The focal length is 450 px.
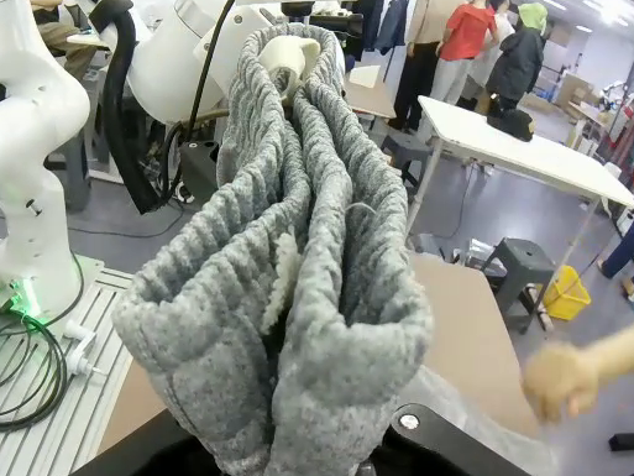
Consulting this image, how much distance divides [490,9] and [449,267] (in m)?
3.446

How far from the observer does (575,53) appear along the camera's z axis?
479.6 centimetres

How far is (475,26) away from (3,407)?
12.753 ft

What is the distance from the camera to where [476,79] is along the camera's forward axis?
3830mm

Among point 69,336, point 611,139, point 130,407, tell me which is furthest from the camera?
point 611,139

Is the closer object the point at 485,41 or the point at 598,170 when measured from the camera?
the point at 598,170

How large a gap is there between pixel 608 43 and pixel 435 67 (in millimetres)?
2934

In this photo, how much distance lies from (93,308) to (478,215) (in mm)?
2791

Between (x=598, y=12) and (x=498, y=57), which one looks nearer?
(x=498, y=57)

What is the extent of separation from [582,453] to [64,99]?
213.8 cm

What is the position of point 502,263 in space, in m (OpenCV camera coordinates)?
(0.900, 0.129, 2.054)

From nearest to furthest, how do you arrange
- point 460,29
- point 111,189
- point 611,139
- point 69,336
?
1. point 69,336
2. point 111,189
3. point 460,29
4. point 611,139

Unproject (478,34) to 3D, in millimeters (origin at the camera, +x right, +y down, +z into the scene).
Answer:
(1384, -1714, 3363)

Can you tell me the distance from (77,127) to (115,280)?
1.074 feet

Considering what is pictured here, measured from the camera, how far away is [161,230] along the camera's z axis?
2.293m

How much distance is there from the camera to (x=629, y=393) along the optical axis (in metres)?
1.895

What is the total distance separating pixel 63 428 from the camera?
0.547 metres

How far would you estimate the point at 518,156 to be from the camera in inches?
67.77

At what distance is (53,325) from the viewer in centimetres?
67.8

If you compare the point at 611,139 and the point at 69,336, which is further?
the point at 611,139

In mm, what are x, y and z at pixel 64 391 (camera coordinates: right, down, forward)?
(-390, 242, 595)

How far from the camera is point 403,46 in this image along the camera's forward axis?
405.6cm

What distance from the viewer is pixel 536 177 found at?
1688 millimetres
